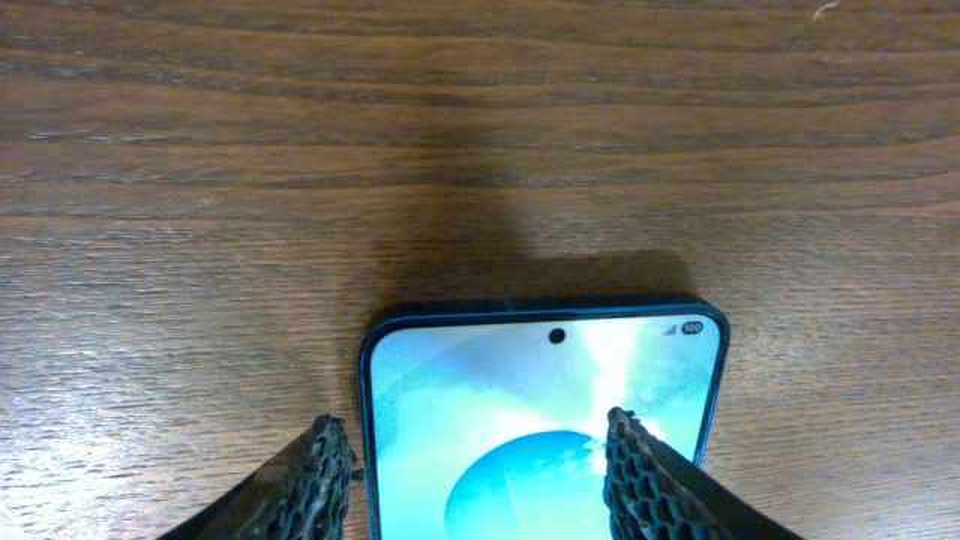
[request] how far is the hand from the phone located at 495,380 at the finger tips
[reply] It's 0.013 m.
